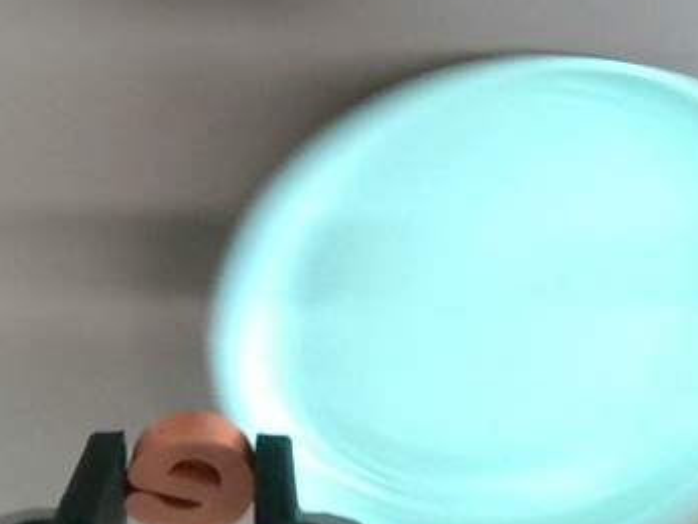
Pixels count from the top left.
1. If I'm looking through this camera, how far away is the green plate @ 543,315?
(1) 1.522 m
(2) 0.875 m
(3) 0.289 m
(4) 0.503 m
(3) 0.289 m
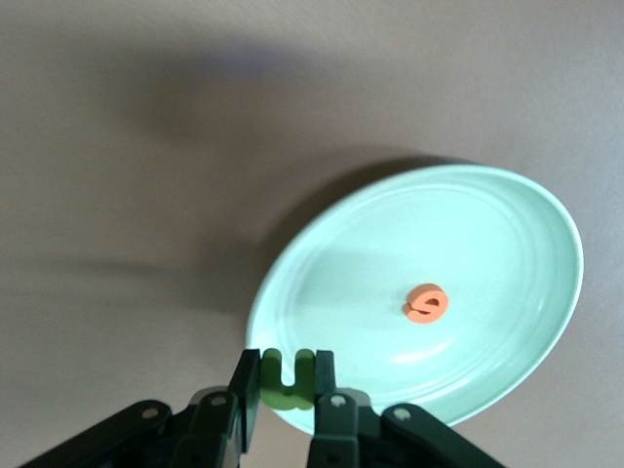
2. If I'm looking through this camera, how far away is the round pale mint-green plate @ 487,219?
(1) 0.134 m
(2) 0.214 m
(2) 0.214 m
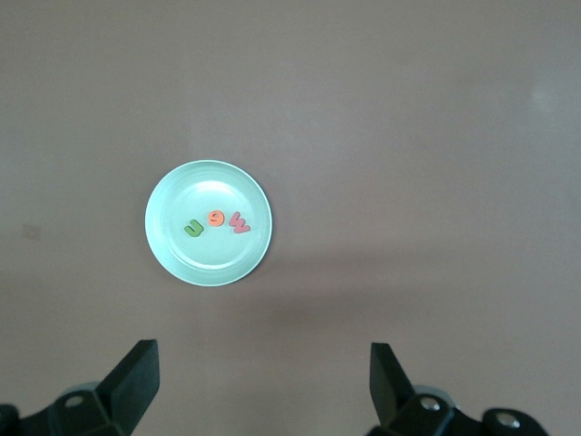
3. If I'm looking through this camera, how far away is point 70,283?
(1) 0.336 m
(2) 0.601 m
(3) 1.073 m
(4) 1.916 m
(2) 0.601 m
